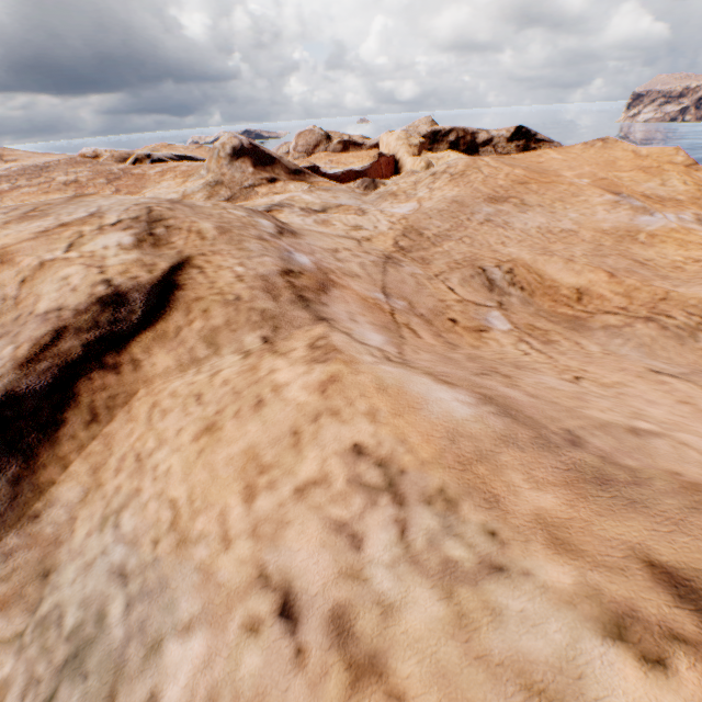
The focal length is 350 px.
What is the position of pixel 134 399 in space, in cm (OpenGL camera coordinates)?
(-228, -51, -370)

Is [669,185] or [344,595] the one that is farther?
[669,185]

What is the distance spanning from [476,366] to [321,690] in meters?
3.03

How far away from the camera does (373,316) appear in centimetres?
484

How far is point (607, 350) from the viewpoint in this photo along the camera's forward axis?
5.40 m

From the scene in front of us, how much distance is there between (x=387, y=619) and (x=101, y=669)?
6.48 feet

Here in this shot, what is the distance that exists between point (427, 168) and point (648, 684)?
4385 centimetres

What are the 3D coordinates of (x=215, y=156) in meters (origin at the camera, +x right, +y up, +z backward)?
(-7.59, 10.91, -19.67)

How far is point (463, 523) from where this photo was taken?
1.97 metres

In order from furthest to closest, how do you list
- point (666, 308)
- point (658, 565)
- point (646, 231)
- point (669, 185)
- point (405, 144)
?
point (405, 144) → point (669, 185) → point (646, 231) → point (666, 308) → point (658, 565)

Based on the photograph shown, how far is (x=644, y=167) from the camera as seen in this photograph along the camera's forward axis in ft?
36.7

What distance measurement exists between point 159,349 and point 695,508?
452cm

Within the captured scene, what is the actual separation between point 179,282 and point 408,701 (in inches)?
176

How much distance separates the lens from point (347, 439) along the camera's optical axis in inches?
95.8

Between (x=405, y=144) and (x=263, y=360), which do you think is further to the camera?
(x=405, y=144)

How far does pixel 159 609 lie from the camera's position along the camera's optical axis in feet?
7.37

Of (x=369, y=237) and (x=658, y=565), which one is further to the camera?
(x=369, y=237)

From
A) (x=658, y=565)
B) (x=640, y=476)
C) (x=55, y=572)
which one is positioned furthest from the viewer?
(x=55, y=572)

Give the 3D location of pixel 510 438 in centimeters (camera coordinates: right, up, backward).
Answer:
(103, -56, -227)

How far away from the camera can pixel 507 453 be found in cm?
221

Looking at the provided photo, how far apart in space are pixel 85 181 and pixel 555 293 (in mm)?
24122

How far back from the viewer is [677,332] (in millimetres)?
5543

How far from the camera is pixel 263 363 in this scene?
345 cm
